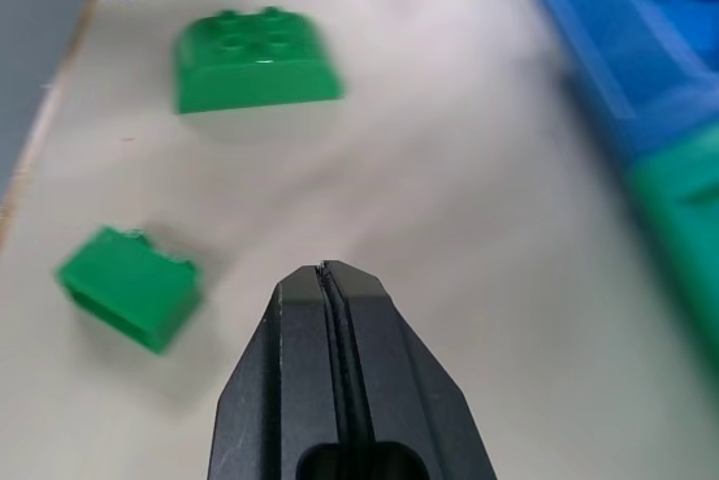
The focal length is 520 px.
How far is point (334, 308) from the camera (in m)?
0.08
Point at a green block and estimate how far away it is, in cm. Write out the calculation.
Location: (267, 57)
Endpoints: (174, 64), (326, 50)
Size in pixels = sqrt((326 - 174)^2 + (64 - 50)^2) = 153 px
Actual size: about 5.7 cm
Depth = focal length * actual size / size in pixels = 520 * 5.7 / 153 = 19.4 cm
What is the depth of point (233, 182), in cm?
17.8
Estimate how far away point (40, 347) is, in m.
0.14
